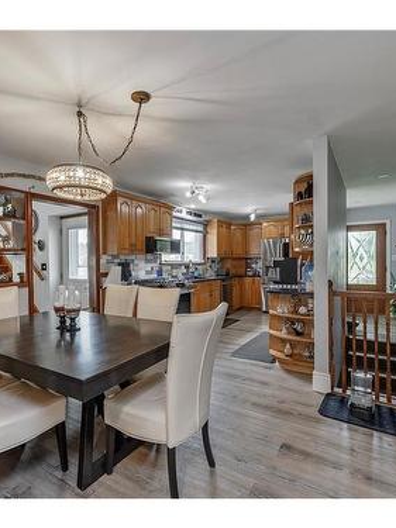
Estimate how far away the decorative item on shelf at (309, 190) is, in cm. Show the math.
Edge pixels: (309, 180), (309, 198)
Actual size ≈ 22.9 cm
Size in the image = 198 − 180 = 18 px
Focal length ≈ 290 px
Depth = focal length × actual size ÷ size in the image = 290 × 22.9 ÷ 18 = 368.9 cm
